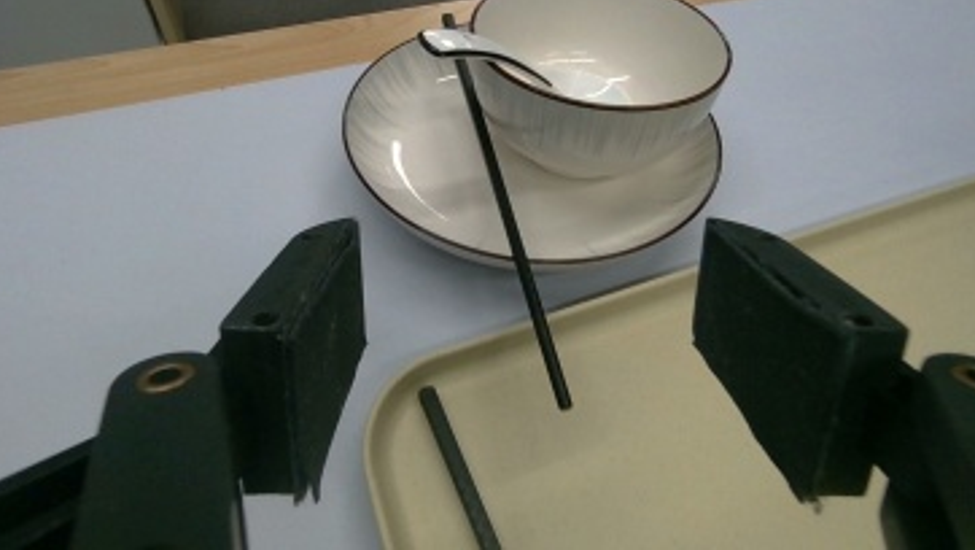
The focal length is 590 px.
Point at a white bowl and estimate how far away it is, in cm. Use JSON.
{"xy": [628, 49], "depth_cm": 29.9}
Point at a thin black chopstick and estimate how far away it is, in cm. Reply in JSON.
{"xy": [432, 400], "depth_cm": 21.0}
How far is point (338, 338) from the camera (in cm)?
8.6
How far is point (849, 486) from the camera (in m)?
0.07
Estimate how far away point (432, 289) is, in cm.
25.1
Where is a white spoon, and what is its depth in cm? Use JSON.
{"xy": [451, 44], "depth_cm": 22.1}
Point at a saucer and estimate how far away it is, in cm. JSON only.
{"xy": [588, 219], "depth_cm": 27.1}
